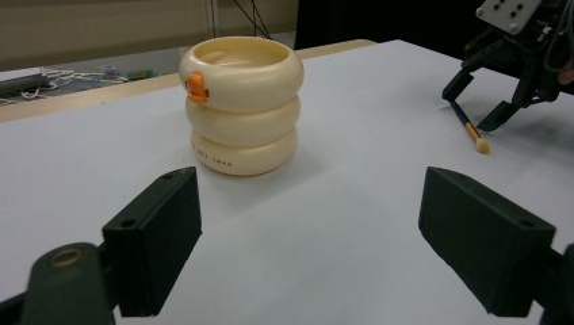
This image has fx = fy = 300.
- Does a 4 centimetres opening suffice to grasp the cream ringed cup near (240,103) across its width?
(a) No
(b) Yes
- a
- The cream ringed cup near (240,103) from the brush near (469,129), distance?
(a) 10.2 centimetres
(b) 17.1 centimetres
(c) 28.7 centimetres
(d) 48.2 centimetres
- c
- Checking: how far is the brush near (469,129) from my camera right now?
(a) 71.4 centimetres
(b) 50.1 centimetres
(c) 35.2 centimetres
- c
